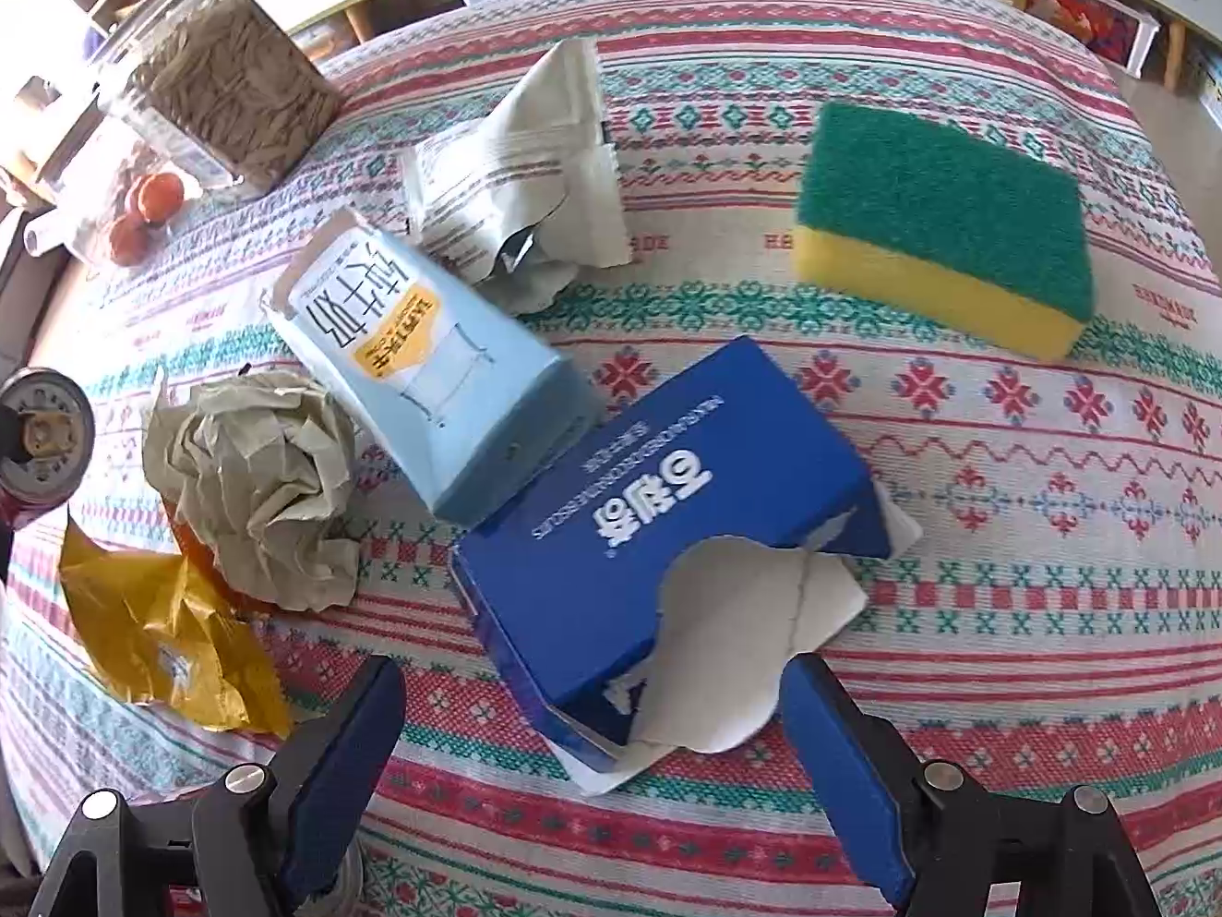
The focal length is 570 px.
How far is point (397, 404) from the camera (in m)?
0.133
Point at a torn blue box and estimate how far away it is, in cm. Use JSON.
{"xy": [726, 451], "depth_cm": 12.3}
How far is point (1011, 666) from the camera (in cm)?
11.2
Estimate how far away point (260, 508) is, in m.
0.141
